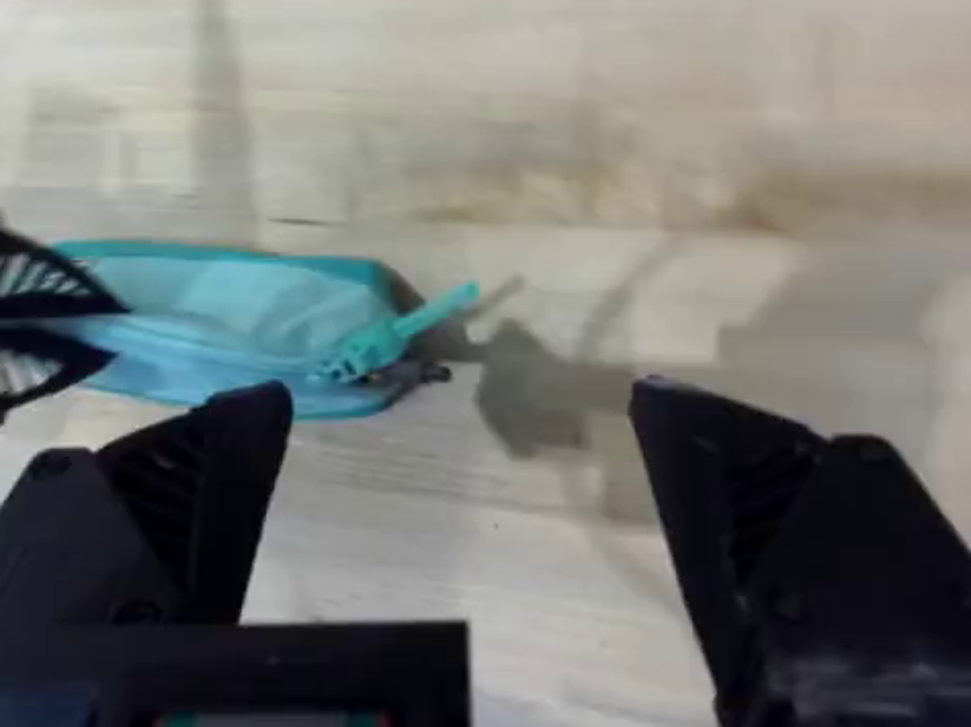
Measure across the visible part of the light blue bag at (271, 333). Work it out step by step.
Real size: about 14.6 cm
Opposite edges: (58, 317), (406, 344)
Apparent size = sqrt((406 - 58)^2 + (344 - 317)^2) = 349 px
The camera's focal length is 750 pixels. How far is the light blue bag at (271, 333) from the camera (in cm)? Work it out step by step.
Depth = focal length * real size / apparent size = 750 * 14.6 / 349 = 31.4 cm
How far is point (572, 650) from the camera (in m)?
0.359
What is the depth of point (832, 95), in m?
0.308
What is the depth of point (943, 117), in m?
0.297
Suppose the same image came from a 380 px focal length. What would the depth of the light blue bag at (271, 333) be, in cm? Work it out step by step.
Depth = focal length * real size / apparent size = 380 * 14.6 / 349 = 15.9 cm
